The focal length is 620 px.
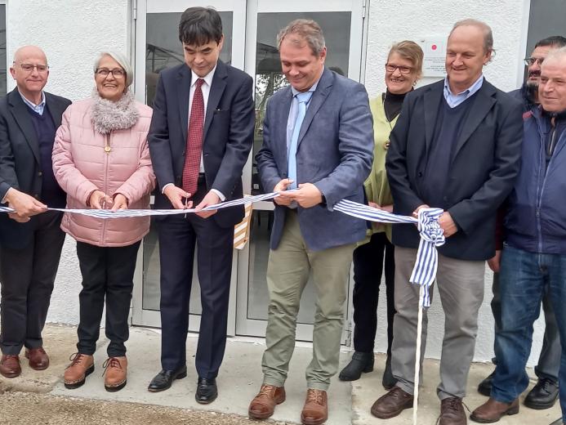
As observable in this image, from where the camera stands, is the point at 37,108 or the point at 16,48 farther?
the point at 16,48

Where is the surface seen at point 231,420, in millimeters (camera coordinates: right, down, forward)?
(-299, 1207, 3576)

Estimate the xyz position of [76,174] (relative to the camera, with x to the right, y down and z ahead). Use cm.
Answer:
(-124, -23, 366)

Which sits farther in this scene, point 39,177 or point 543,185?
point 39,177

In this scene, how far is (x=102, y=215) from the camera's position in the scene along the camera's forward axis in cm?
353

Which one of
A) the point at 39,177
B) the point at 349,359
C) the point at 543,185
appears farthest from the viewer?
the point at 349,359

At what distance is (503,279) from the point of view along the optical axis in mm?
3442

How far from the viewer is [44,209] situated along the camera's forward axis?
360 centimetres

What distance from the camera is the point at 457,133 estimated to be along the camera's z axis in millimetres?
3296

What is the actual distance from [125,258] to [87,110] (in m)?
0.95

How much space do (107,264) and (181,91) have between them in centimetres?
121

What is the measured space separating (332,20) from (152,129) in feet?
5.65

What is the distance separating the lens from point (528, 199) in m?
3.24

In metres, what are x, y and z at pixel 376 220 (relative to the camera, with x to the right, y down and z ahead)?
(0.49, 0.04, 3.25)

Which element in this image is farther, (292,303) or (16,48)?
(16,48)

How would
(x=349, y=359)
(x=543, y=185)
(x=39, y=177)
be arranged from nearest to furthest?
(x=543, y=185)
(x=39, y=177)
(x=349, y=359)

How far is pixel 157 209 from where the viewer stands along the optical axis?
3660 millimetres

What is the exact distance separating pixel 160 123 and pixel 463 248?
1865 mm

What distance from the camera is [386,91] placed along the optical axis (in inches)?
165

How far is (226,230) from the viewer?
12.2 ft

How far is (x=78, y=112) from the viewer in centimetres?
379

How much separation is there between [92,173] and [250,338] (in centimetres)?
196

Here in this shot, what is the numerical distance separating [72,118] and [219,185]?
3.48 ft
